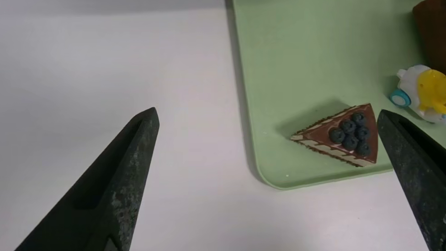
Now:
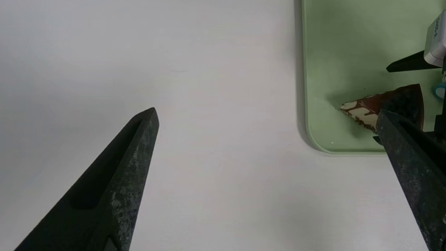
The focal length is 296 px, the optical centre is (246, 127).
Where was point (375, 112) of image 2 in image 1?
[324, 142]
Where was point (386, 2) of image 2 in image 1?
[331, 10]
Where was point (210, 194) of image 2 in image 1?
out of view
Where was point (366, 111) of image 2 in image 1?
[315, 142]
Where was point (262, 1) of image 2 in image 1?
[193, 33]
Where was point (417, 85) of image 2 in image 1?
[368, 105]
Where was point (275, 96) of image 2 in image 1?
[219, 136]
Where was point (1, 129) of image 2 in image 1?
out of view
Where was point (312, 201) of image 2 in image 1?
[272, 241]
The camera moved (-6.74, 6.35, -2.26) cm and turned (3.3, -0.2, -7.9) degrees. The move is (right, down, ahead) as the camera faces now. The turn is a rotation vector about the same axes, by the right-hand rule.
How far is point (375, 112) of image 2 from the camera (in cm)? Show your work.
Same point in image 1: (324, 142)
Lens distortion: small
Corrected for the turn = (324, 142) rotated by (-3.3, 0.2, 7.9) degrees = (322, 170)
Disparity in y = 170 - 112 = 58 px
Pixels from centre = 170 - 127 = 43 px
Depth = (focal length * move down - pixels from centre * move ahead) / disparity = (296 * 6.35 - 43 * (-2.26)) / 58 = (1879.6 - (-97.18)) / 58 = 1976.78 / 58 = 34.1 cm
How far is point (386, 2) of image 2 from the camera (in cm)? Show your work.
Same point in image 1: (331, 10)
Lens distortion: small
Corrected for the turn = (331, 10) rotated by (-3.3, 0.2, 7.9) degrees = (344, 42)
Disparity in x = 344 - 386 = -42 px
Pixels from centre = 344 - 246 = 98 px
Depth = (focal length * move right - pixels from centre * move ahead) / disparity = (296 * (-6.74) - 98 * (-2.26)) / (-42) = (-1995.04 - (-221.48)) / (-42) = -1773.56 / (-42) = 42.2 cm
